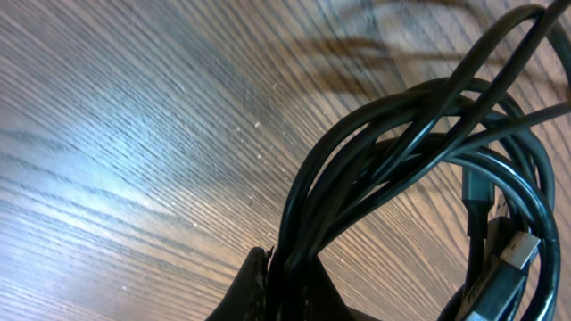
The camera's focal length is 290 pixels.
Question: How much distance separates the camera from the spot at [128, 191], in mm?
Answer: Somewhere near 167 mm.

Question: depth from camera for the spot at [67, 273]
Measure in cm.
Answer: It's 19.7 cm away.

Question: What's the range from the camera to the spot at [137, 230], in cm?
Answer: It's about 18.4 cm away.

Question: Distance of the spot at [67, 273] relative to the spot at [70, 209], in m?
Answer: roughly 0.060 m

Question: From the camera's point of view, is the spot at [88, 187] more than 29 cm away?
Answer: No.

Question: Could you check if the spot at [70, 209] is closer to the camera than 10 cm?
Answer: No.

